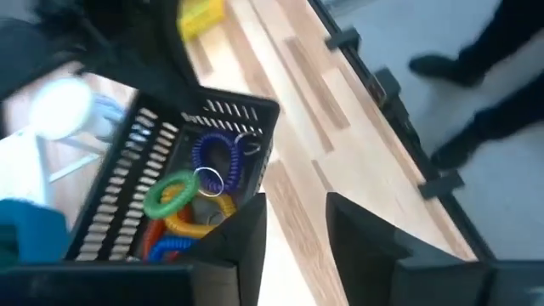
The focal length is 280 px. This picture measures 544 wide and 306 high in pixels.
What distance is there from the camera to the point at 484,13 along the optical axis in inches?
53.69

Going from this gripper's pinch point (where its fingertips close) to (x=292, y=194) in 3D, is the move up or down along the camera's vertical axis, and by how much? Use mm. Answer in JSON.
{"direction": "down", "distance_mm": 44}

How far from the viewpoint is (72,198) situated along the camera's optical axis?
0.54m

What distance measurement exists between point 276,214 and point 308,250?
7.5cm

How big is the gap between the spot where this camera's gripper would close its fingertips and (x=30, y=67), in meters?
0.13

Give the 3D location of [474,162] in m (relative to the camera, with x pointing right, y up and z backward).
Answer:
(0.875, -0.031, -1.186)

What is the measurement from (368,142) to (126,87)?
504 millimetres

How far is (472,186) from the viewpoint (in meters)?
1.17

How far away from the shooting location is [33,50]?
124 millimetres

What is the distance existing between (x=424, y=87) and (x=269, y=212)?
1.22 metres

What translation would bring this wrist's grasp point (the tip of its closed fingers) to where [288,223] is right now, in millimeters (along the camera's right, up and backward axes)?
(14, -89, -333)

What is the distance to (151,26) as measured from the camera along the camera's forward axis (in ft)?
0.54

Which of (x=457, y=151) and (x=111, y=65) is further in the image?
(x=457, y=151)

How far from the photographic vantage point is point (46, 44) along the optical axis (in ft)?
0.43

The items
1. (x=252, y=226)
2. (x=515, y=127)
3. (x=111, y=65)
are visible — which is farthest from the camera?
(x=515, y=127)

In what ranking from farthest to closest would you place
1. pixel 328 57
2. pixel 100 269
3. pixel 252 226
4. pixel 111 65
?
pixel 328 57
pixel 111 65
pixel 252 226
pixel 100 269

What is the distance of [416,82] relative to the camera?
133.8 centimetres

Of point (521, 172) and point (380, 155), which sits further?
point (521, 172)

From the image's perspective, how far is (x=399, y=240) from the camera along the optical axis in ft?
0.22

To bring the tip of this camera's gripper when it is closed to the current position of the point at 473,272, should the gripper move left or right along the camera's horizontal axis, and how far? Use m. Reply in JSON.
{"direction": "right", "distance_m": 0.018}

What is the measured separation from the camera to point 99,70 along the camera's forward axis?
172 millimetres

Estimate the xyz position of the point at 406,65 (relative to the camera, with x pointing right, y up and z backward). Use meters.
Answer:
(0.667, 0.454, -1.371)

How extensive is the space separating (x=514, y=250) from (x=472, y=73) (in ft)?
2.55

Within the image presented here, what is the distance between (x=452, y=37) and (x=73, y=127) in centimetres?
162.6

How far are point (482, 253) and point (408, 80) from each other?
1156mm

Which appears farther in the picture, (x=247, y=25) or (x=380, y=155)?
(x=247, y=25)

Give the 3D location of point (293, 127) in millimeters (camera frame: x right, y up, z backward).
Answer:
(35, 49, -485)
